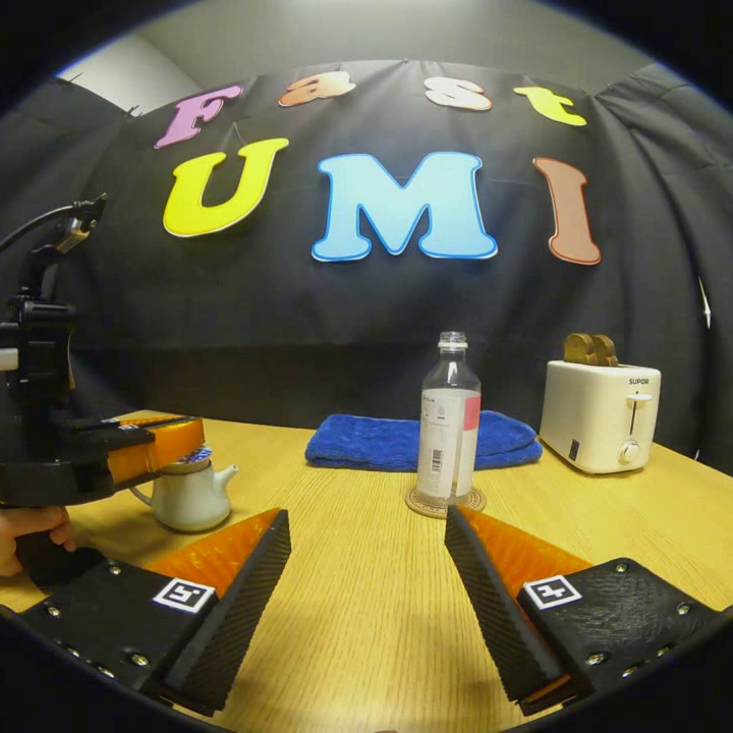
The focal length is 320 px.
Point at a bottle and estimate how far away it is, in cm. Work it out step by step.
Pixel: (451, 385)
Endpoints: (420, 417), (479, 421)
Span in the image = sqrt((479 - 420)**2 + (421 - 417)**2) = 59 px
Physical span ~ 5.9 cm
Depth = focal length * physical span / span in the image = 320 * 5.9 / 59 = 32.0 cm
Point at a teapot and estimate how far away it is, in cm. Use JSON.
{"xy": [188, 502], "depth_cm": 23.6}
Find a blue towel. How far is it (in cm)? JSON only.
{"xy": [370, 444], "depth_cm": 46.8}
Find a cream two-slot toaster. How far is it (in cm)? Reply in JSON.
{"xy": [601, 398], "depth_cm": 33.4}
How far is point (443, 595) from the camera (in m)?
0.175
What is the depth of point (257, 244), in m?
0.599
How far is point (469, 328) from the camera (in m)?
0.580
